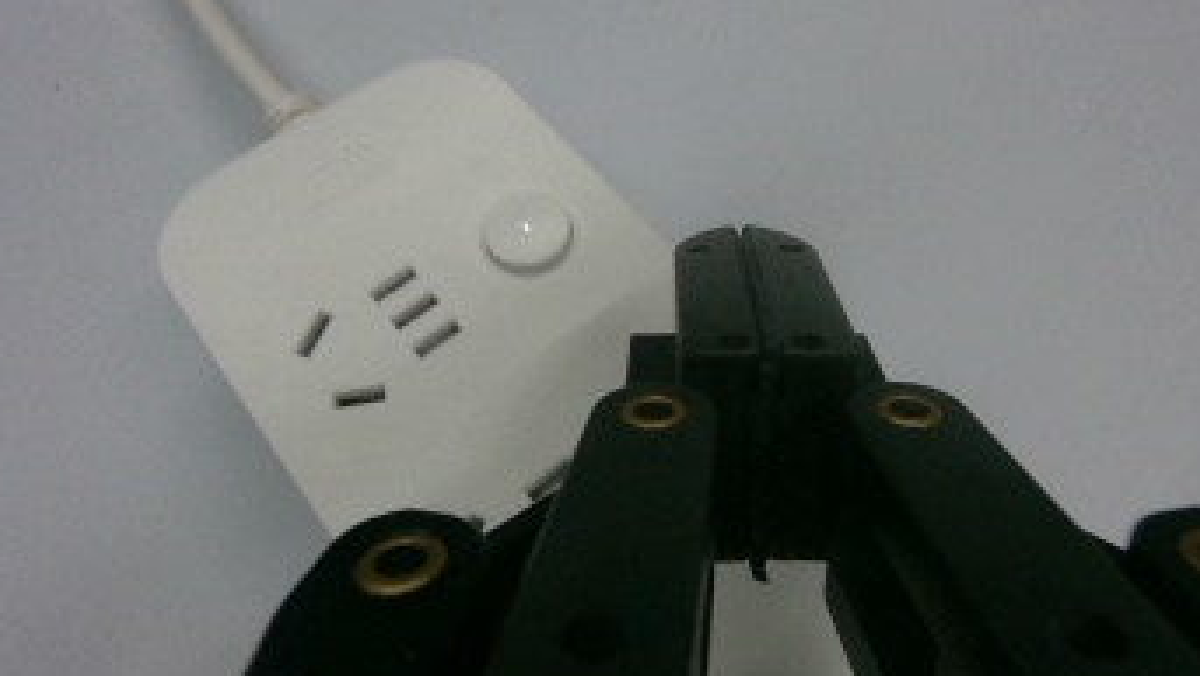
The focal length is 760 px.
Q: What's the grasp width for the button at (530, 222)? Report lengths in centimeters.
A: 1.5 cm
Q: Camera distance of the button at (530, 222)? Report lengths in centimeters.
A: 12.8 cm
